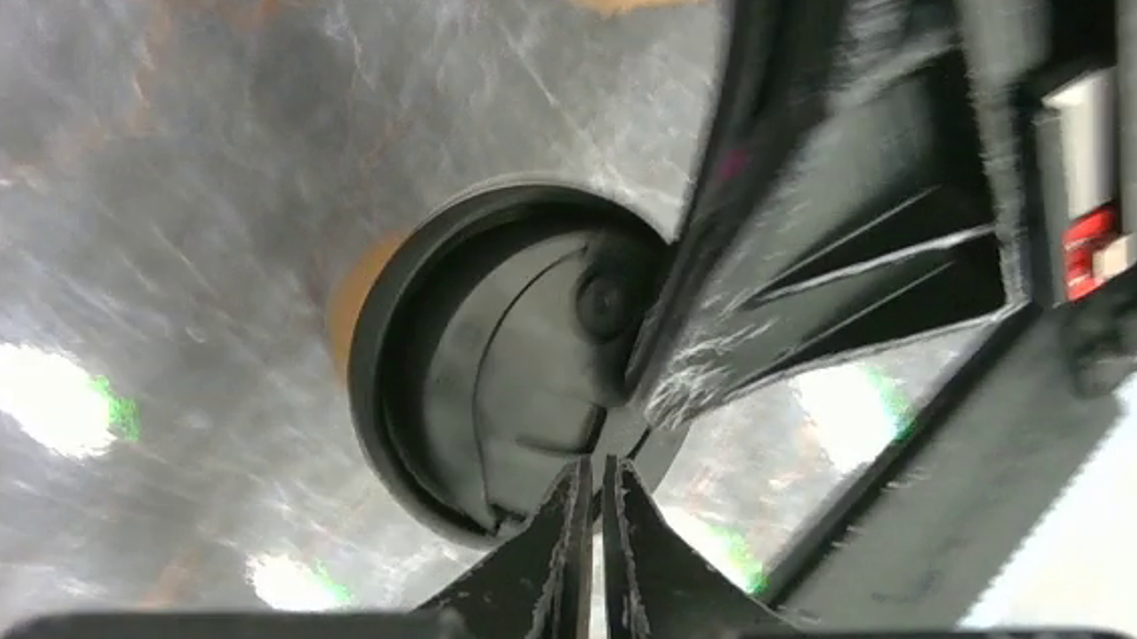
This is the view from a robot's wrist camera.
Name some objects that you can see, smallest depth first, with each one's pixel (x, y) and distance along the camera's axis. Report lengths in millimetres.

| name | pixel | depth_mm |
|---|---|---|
| black round lid | [488, 355] | 161 |
| orange cup | [345, 305] | 253 |

